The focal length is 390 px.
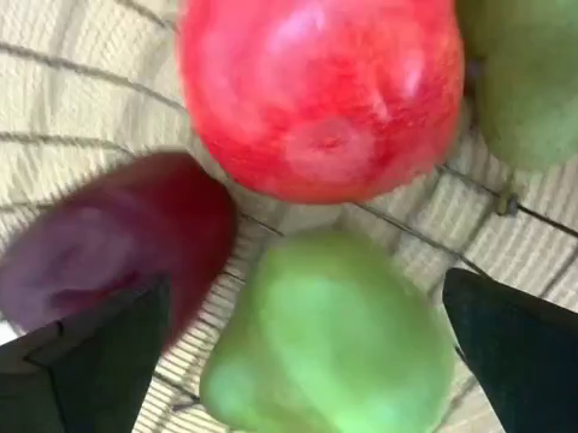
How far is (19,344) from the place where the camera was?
6.3 centimetres

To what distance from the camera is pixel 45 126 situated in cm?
18.3

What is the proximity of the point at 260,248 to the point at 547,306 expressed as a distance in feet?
0.38

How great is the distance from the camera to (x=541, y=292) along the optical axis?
0.16 meters

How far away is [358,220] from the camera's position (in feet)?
0.55

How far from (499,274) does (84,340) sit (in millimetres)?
156

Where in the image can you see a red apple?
[322, 90]

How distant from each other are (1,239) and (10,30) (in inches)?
4.14

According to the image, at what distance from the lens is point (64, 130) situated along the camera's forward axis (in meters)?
0.18

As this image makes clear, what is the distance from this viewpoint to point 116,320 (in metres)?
0.07

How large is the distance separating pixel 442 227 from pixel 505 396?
0.285 feet

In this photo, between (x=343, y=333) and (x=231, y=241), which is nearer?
(x=343, y=333)

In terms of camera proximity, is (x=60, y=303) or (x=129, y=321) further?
(x=60, y=303)

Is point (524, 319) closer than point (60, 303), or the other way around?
point (524, 319)

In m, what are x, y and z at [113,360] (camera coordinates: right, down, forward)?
(-0.034, 0.028, 0.074)

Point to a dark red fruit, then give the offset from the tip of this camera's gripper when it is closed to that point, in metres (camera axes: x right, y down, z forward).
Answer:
(117, 242), offset (-0.057, -0.012, 0.006)

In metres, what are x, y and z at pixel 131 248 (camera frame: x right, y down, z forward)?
(-0.048, 0.010, 0.117)

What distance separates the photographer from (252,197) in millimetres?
172

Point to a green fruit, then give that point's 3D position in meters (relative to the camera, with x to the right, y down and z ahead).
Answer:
(335,331), at (0.013, 0.033, 0.111)

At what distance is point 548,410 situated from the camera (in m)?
0.07
